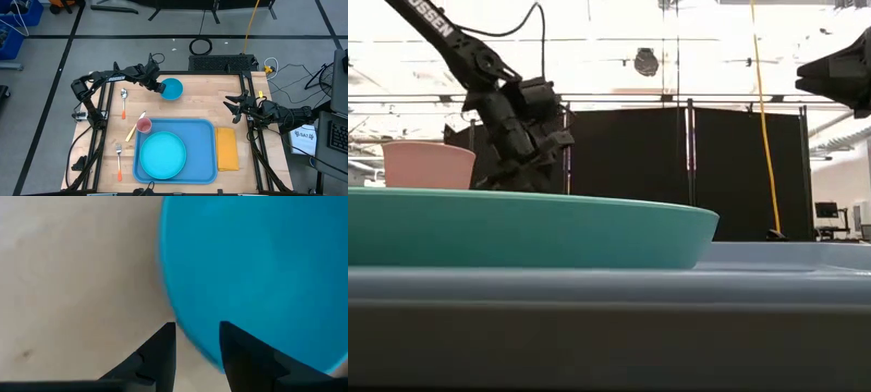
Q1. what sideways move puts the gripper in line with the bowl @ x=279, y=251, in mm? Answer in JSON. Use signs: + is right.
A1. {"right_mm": 73}

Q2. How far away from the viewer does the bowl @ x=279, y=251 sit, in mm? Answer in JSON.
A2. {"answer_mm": 183}

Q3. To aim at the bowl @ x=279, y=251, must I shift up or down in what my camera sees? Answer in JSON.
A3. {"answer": "up"}

